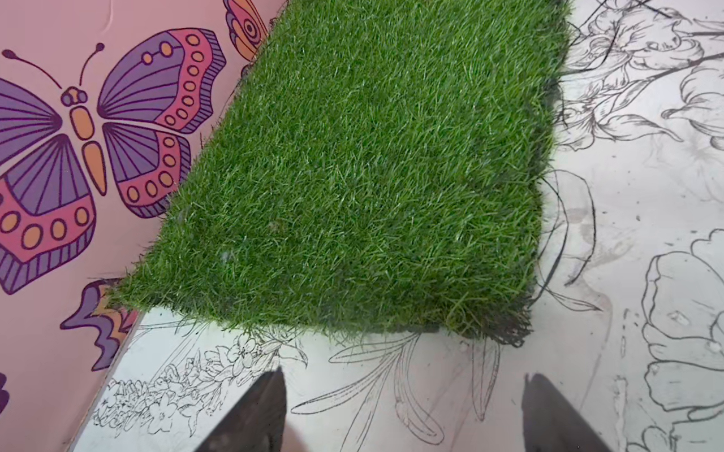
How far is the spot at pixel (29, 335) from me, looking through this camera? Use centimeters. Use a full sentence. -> From the viewpoint of this photo, the spot at pixel (29, 335) is 30.3 cm away.
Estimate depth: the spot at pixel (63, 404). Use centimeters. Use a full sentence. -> The distance from the camera to the spot at pixel (63, 404) is 32.9 cm.
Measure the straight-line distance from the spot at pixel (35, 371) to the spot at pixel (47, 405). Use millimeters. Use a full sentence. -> distance from the spot at pixel (35, 371) to the spot at pixel (47, 405) is roughly 28 mm
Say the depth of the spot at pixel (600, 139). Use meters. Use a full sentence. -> The camera is separated from the spot at pixel (600, 139) by 0.203 m.
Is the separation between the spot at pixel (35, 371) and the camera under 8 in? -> nope
